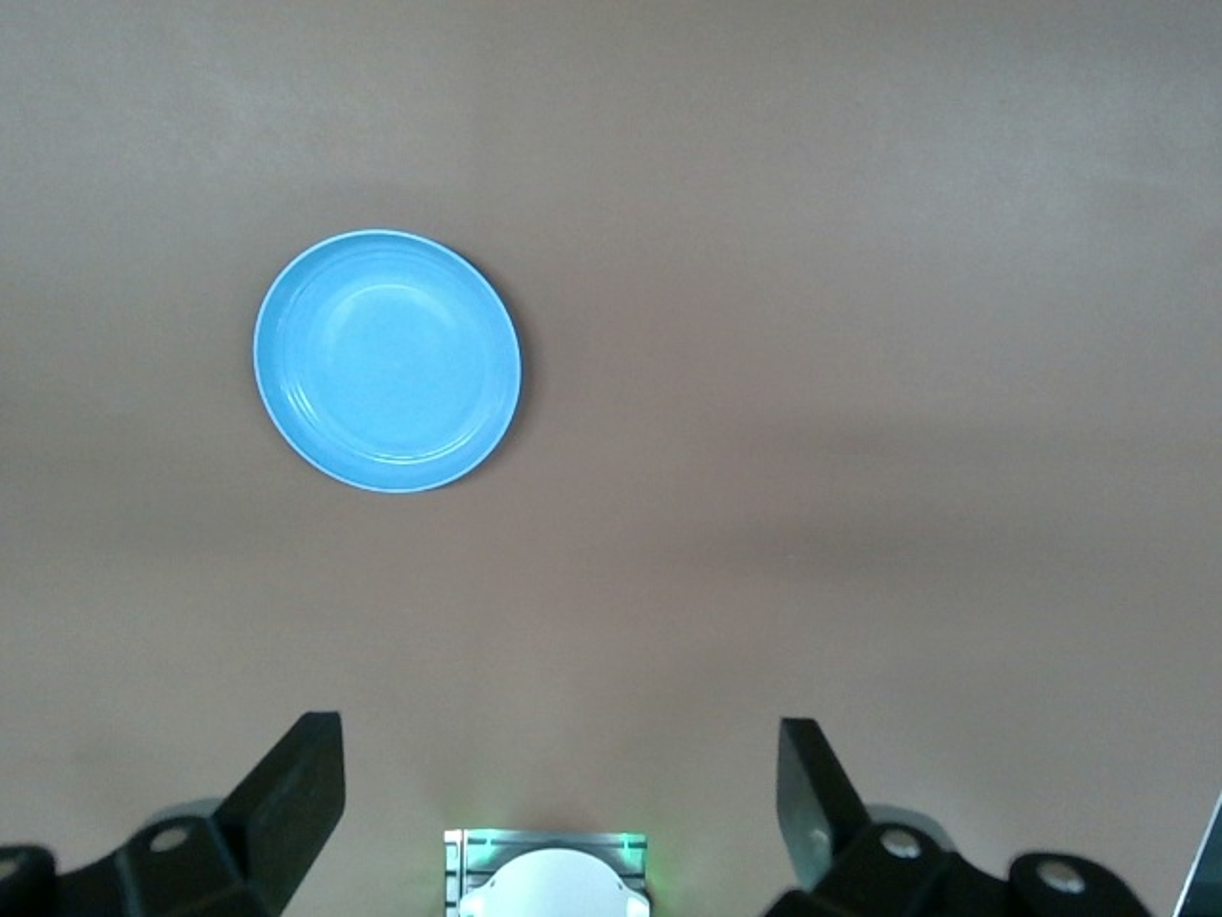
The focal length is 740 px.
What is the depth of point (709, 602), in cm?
64.2
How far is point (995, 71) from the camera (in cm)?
53.0
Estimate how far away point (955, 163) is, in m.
0.547
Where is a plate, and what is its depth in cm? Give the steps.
Position in the image: (388, 358)
Opposite edges: (254, 361), (520, 361)
Span in pixels = 520 - 254 = 266 px
Real span ≈ 19.8 cm
Depth = focal length * real span / span in pixels = 740 * 19.8 / 266 = 55.1 cm
